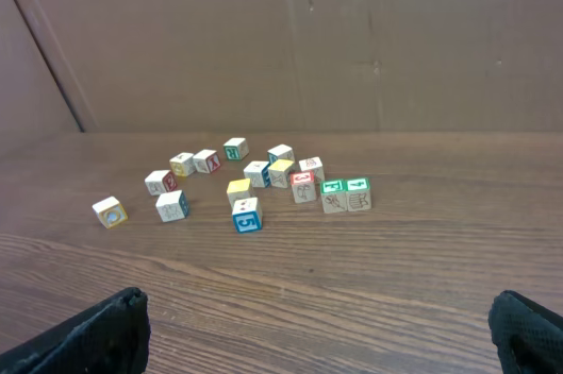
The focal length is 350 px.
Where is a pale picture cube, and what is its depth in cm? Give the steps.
Pixel: (171, 203)
Endpoints: (169, 192), (175, 219)
Size in the image = sqrt((175 - 169)**2 + (219 - 192)**2) = 28 px
Physical size ~ 3.8 cm
Distance from the camera = focal length * physical size / size in the image = 350 * 3.8 / 28 = 47.5 cm
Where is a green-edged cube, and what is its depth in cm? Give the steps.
Pixel: (334, 189)
Endpoints: (333, 180), (333, 211)
Size in the image = 211 - 180 = 31 px
Physical size ~ 4.0 cm
Distance from the camera = focal length * physical size / size in the image = 350 * 4.0 / 31 = 45.2 cm
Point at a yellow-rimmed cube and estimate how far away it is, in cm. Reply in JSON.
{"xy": [239, 189], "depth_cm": 46.3}
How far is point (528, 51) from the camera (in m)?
0.502
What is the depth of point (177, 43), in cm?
69.9
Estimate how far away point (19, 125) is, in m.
0.861
